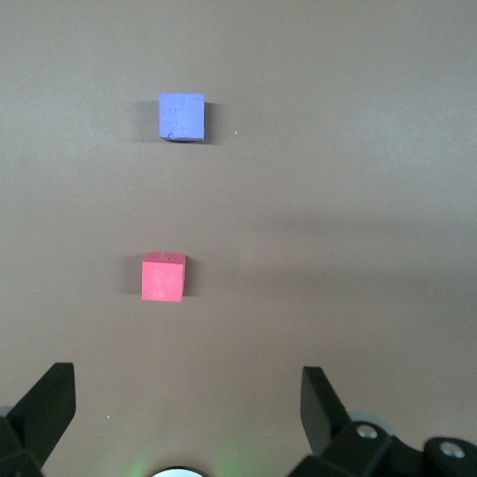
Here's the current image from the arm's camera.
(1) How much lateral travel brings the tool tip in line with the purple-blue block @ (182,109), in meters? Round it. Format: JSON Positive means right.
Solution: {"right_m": -0.03}
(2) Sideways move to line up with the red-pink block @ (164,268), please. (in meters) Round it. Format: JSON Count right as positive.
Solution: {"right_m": -0.06}
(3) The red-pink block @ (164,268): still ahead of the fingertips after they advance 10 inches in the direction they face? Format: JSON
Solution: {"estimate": true}
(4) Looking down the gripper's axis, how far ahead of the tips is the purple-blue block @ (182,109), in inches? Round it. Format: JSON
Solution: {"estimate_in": 15}
